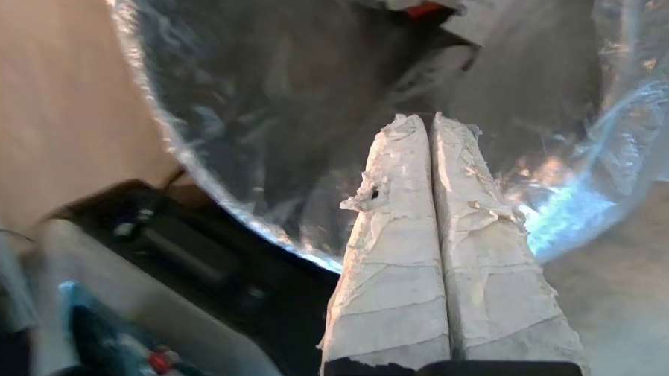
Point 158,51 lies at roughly twenty-one centimetres from the camera.
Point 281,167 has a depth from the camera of twenty-four centimetres.
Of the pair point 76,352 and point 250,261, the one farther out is point 76,352.
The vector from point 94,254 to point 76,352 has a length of twenty-three centimetres.
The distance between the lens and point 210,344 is forty-three centimetres.
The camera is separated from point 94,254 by forty-six centimetres.
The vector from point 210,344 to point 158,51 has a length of twenty-nine centimetres.
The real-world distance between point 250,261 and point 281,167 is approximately twenty-four centimetres.
